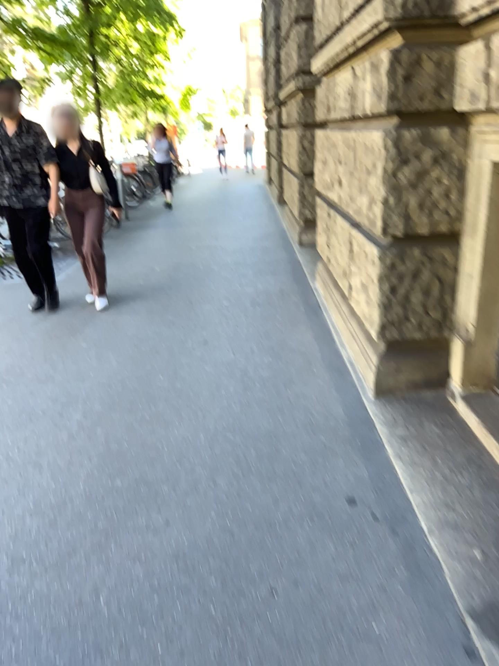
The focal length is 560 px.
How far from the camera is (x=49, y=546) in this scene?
6.36 feet

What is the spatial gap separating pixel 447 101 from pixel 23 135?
10.9ft

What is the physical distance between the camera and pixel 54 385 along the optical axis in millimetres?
3246

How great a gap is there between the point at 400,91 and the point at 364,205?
579mm

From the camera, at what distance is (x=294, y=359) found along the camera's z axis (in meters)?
3.39

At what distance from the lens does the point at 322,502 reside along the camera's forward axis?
2062 mm

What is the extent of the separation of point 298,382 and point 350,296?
2.07 ft

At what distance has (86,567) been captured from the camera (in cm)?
183

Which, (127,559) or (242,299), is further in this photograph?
(242,299)

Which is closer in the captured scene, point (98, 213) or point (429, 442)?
point (429, 442)

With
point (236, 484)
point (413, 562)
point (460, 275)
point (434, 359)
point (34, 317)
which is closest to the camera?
point (413, 562)

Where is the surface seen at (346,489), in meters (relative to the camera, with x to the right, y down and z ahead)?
(0.36, 0.60, 2.12)

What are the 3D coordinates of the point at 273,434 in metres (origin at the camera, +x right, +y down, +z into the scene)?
(0.10, 0.47, 2.56)

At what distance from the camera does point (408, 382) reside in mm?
2752

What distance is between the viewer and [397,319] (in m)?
2.63

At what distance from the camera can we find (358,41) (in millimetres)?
2609

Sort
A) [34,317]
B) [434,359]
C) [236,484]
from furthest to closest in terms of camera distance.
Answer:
[34,317] → [434,359] → [236,484]

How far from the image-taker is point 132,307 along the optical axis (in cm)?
461

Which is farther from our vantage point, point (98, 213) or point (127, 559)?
point (98, 213)

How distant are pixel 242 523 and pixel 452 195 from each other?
1.63 m

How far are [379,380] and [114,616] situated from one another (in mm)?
1640

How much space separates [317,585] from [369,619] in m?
0.19

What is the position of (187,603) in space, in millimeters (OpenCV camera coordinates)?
(-189, 811, 1664)
